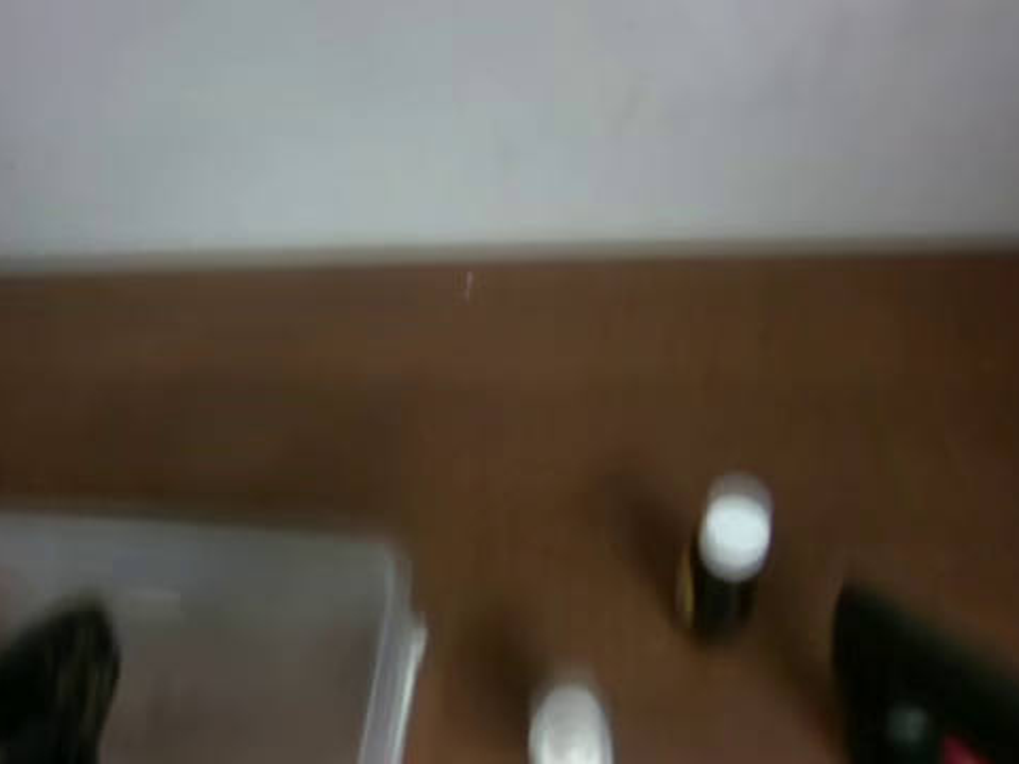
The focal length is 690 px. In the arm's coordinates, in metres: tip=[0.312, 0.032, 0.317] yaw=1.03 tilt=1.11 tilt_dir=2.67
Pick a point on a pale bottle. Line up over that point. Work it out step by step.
Pale bottle: at (570, 720)
Going straight down, the gripper lands: below the image
Gap right in the image ≈ 0.020 m
Gap up in the image ≈ 0.037 m
Image right, in the arm's axes = (cos(yaw), sin(yaw)) = (cos(1.03), sin(1.03)) = (0.515, 0.857)
Image up, in the arm's axes = (-sin(yaw), cos(yaw)) = (-0.857, 0.515)
Move = gap right × image right + gap up × image up = 0.020 × (0.515, 0.857) + 0.037 × (-0.857, 0.515) = (-0.021, 0.036) m
New position = tip + move = (0.312, 0.032) + (-0.021, 0.036) = (0.291, 0.068) m
Length of the move = √((-0.021)² + 0.036²) = 0.042 m
Already lined up (within 0.02 m)? 0.042 ≥ 0.02, so no
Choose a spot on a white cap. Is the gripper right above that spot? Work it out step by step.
White cap: at (722, 557)
Going straight down, the gripper lands: below the image
Gap right in the image ≈ 0.099 m
Gap up in the image ≈ 0.107 m
Image right, in the arm's axes = (cos(yaw), sin(yaw)) = (cos(1.03), sin(1.03)) = (0.515, 0.857)
Image up, in the arm's axes = (-sin(yaw), cos(yaw)) = (-0.857, 0.515)
Move = gap right × image right + gap up × image up = 0.099 × (0.515, 0.857) + 0.107 × (-0.857, 0.515) = (-0.041, 0.140) m
New position = tip + move = (0.312, 0.032) + (-0.041, 0.140) = (0.271, 0.172) m
Length of the move = √((-0.041)² + 0.140²) = 0.146 m
Lined up (within 0.02 m)? 0.146 ≥ 0.02, so no
